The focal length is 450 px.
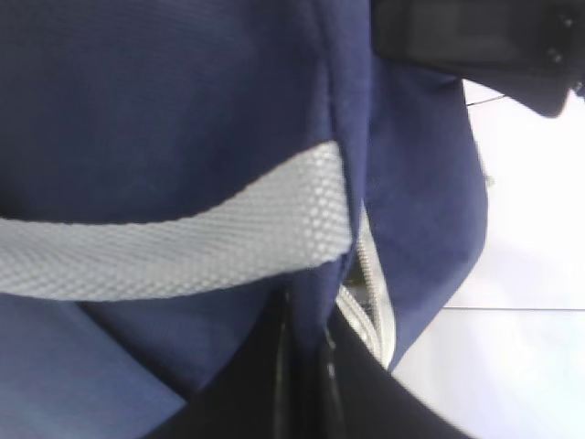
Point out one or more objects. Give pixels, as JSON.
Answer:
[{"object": "grey handle", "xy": [182, 238]}]

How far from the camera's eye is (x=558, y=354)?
2.178ft

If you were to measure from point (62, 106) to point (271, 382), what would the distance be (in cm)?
9.1

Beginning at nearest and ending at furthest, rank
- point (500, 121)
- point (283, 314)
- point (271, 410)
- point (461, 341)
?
point (271, 410) → point (283, 314) → point (500, 121) → point (461, 341)

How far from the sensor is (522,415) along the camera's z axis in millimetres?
731

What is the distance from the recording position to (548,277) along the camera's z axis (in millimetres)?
621

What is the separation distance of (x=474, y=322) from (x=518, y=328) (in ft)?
0.202

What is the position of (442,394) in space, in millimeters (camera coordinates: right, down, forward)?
(260, 329, 785)

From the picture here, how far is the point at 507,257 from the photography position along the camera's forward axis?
63.8 cm

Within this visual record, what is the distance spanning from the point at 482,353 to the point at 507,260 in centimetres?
18.5

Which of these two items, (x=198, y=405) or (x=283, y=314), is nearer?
(x=198, y=405)

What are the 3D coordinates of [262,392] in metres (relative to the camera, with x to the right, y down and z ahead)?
(-0.005, 0.030, 0.072)

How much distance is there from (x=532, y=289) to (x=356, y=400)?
667 millimetres

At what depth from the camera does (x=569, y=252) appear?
0.587 m

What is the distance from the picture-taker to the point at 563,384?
67.7cm

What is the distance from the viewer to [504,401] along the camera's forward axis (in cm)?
73.9

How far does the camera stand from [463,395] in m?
0.770

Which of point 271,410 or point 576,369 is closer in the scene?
point 271,410
